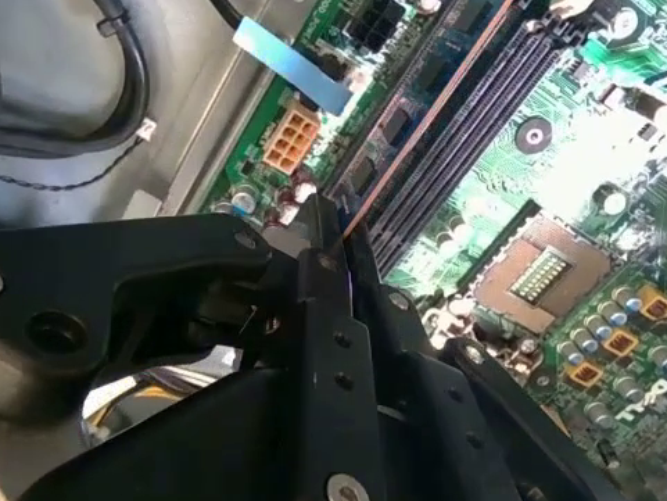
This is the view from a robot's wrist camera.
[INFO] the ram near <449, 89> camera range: 14 cm
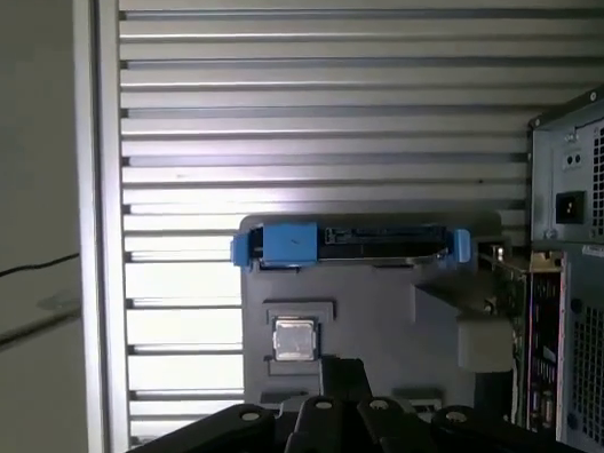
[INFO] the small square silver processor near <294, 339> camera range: 36 cm
